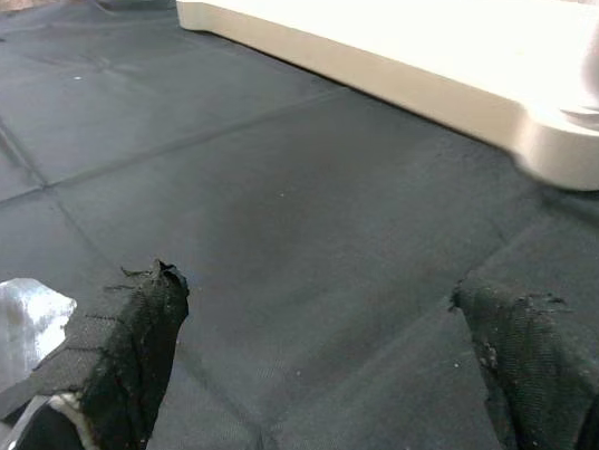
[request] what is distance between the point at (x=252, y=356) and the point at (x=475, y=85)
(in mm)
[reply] Just about 237 mm.
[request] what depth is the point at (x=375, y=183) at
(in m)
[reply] About 0.266 m from the camera.
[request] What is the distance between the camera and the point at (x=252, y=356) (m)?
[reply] I'd say 0.170 m.
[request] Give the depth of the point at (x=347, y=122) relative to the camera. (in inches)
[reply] That's 13.2 in.
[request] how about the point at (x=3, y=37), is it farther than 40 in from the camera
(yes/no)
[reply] no
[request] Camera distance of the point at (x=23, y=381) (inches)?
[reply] Maybe 6.4 in.
